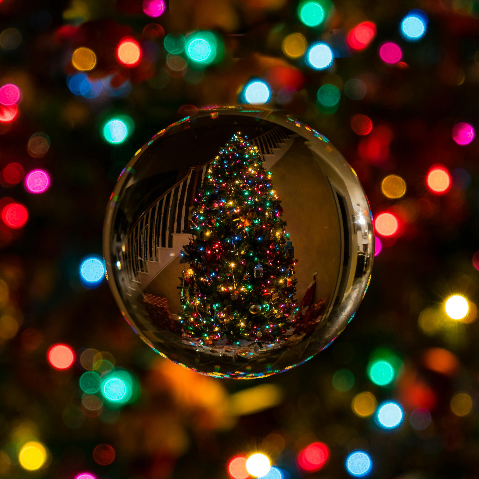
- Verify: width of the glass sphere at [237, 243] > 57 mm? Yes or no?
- yes
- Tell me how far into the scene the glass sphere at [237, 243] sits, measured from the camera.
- The depth is 14.0 cm.
